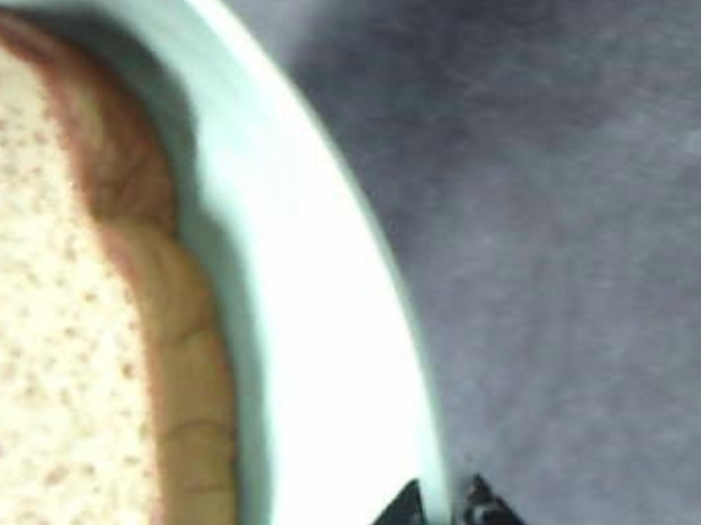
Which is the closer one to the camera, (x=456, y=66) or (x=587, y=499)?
(x=587, y=499)

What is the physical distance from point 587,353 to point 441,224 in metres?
0.06

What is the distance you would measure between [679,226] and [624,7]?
2.44 inches

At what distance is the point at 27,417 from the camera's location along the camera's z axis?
157 mm

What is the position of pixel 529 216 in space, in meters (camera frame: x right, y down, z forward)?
(0.050, -0.013, 0.258)

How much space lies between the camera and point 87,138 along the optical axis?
149 millimetres

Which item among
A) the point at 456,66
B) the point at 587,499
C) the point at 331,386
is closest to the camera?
the point at 331,386

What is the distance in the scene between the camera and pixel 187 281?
0.510ft

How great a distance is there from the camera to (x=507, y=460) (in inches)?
10.07

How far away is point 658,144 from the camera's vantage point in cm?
24.2

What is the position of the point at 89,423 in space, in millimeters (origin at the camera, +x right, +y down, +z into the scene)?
(-41, 26, 152)

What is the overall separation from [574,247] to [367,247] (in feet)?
0.48

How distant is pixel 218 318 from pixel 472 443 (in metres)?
0.12

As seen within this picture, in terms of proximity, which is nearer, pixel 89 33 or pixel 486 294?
pixel 89 33

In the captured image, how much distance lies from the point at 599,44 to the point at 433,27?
0.05m

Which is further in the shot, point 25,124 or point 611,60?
point 611,60

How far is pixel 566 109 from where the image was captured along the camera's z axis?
25.5cm

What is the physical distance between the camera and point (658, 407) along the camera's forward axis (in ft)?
0.78

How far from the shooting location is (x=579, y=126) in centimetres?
25.3

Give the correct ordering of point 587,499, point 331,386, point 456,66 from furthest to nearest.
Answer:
point 456,66, point 587,499, point 331,386

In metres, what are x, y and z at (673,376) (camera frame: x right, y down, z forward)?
(0.085, 0.030, 0.236)

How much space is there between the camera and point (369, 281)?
116 mm

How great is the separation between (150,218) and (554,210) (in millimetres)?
132
